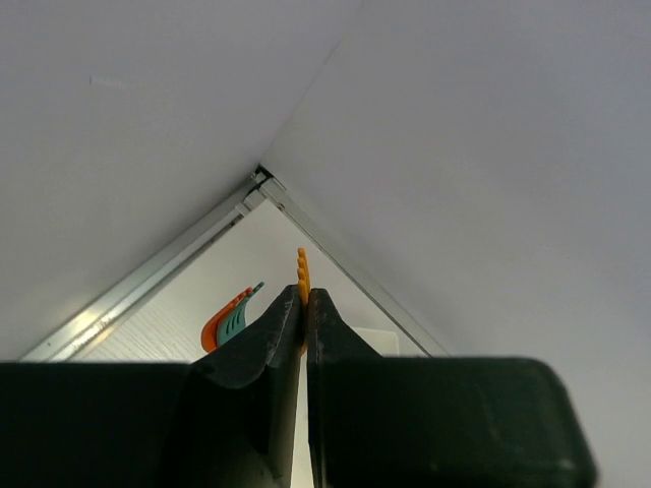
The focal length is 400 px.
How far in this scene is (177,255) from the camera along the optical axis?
1.296ft

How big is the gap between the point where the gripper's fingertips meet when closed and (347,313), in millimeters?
306

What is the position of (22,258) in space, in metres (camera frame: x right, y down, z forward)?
(-0.154, 0.005, 0.202)

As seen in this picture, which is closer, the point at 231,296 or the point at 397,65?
the point at 397,65

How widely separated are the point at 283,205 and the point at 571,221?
29.8 centimetres

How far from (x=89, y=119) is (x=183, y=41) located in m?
0.051

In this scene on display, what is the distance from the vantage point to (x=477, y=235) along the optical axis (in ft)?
1.245

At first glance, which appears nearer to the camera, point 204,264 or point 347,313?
point 204,264

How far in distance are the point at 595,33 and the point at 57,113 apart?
291mm

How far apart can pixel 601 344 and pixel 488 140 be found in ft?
0.764

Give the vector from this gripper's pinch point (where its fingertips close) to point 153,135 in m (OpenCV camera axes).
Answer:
(-0.084, -0.078, 0.061)

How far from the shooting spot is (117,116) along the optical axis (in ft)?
0.561

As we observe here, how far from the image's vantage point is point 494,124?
30.5 cm

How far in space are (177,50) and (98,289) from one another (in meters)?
0.243

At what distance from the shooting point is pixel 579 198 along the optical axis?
0.305 m

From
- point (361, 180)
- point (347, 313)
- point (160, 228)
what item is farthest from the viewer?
point (347, 313)

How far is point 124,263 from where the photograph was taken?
34.4 cm

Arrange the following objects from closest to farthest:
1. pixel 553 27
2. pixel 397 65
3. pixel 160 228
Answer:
pixel 553 27 < pixel 397 65 < pixel 160 228

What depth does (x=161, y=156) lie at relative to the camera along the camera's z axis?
238mm

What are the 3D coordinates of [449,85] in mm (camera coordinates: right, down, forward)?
(99, -127, 306)

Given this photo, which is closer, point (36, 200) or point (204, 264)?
point (36, 200)

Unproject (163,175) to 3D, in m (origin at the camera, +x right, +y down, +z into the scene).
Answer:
(-0.106, -0.050, 0.265)

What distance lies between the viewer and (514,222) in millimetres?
349

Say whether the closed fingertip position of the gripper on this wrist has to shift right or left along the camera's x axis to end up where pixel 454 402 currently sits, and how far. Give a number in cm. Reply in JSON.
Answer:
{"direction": "right", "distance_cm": 1.6}

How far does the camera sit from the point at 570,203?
0.311 metres

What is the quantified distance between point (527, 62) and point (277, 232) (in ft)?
0.930

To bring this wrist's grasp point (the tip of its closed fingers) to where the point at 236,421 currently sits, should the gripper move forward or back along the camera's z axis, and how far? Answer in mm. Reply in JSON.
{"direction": "back", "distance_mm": 94}
